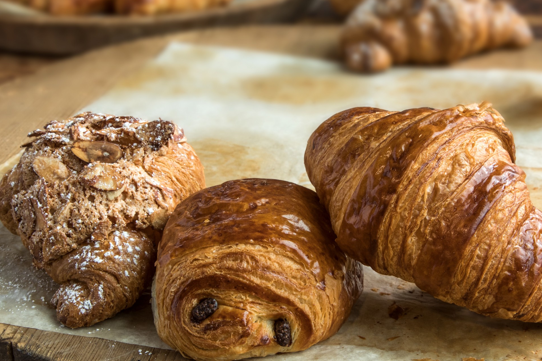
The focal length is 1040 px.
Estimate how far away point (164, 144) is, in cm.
48.3
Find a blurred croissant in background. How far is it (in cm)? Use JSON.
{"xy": [428, 21], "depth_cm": 76.7}
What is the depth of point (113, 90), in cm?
70.7
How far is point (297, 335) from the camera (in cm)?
42.6
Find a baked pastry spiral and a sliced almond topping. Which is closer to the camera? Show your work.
Baked pastry spiral: at (442, 209), depth ~ 41.6 cm
Sliced almond topping: at (96, 151), depth ~ 47.2 cm
Comparison: 41.6 < 47.2
Closer: baked pastry spiral
